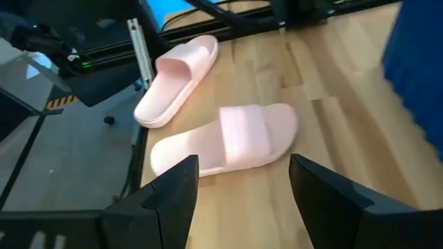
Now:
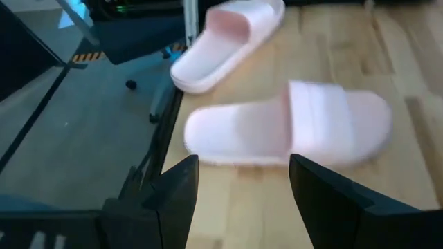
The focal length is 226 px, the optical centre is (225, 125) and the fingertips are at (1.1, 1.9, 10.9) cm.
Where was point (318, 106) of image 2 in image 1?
[240, 123]
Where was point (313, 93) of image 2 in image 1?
[236, 113]
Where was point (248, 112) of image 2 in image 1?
[198, 134]
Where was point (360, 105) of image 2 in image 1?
[274, 115]
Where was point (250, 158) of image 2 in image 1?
[203, 171]
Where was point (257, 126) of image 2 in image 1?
[204, 145]
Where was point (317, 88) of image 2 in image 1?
[239, 109]
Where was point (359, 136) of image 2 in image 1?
[275, 139]
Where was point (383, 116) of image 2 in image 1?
[292, 120]
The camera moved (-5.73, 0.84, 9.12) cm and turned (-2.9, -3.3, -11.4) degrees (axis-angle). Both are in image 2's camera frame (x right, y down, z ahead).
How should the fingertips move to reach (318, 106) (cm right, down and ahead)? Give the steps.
Same point in image 1: (240, 123)
Lens distortion: small
Corrected for the turn = (240, 123) rotated by (2.9, 3.3, 11.4) degrees = (254, 116)
Disparity in x = 254 - 318 = -64 px
Pixels from centre = 254 - 225 = 29 px
Depth = (focal length · move right - pixels from centre · move ahead) / disparity = (226 · (-5.73) - 29 · 9.12) / (-64) = (-1294.98 - 264.48) / (-64) = -1559.46 / (-64) = 24.4 cm
Right of the camera = (x - centre x) · depth / focal length = (318 - 225) · 24.4 / 226 = 10.0 cm
Down from the camera = (y - centre y) · depth / focal length = (106 - 125) · 24.4 / 226 = -2.1 cm
Offset = (right, down, depth) - fingertips = (10.0, -2.1, 24.4) - (1.1, 1.9, 10.9) = (8.9, -4.0, 13.5) cm
If I closed now, would that point be between the fingertips? no
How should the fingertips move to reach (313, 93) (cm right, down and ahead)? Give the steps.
Same point in image 1: (236, 113)
Lens distortion: small
Corrected for the turn = (236, 113) rotated by (2.9, 3.3, 11.4) degrees = (252, 105)
Disparity in x = 252 - 313 = -61 px
Pixels from centre = 252 - 225 = 27 px
Depth = (focal length · move right - pixels from centre · move ahead) / disparity = (226 · (-5.73) - 27 · 9.12) / (-61) = (-1294.98 - 246.24) / (-61) = -1541.22 / (-61) = 25.3 cm
Right of the camera = (x - centre x) · depth / focal length = (313 - 225) · 25.3 / 226 = 9.9 cm
Down from the camera = (y - centre y) · depth / focal length = (93 - 125) · 25.3 / 226 = -3.6 cm
Offset = (right, down, depth) - fingertips = (9.9, -3.6, 25.3) - (1.1, 1.9, 10.9) = (8.8, -5.5, 14.4) cm
If I closed now, would that point be between the fingertips? no
